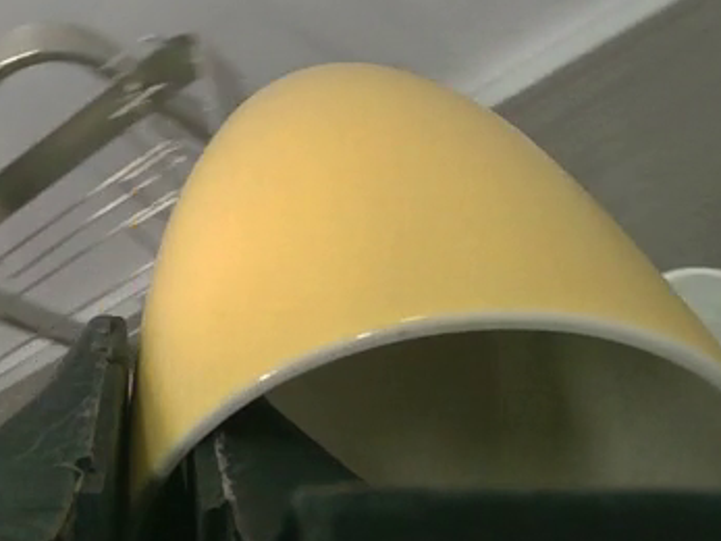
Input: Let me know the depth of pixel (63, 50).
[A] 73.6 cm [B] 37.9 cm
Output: [B] 37.9 cm
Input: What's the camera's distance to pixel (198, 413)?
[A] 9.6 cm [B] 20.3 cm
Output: [A] 9.6 cm
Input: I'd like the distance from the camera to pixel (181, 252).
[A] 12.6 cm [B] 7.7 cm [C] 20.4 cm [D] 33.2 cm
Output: [A] 12.6 cm
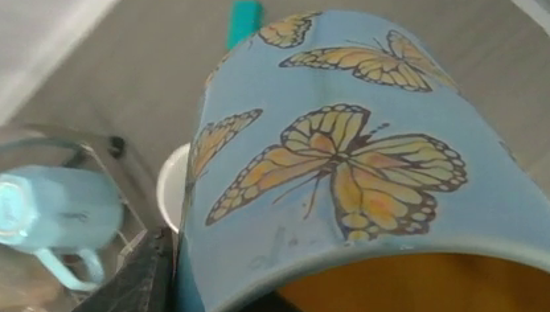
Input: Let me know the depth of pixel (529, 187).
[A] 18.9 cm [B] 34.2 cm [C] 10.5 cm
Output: [C] 10.5 cm
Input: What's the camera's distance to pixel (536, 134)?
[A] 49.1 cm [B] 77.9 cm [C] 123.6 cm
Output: [A] 49.1 cm
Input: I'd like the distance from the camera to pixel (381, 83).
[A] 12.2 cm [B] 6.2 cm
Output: [A] 12.2 cm
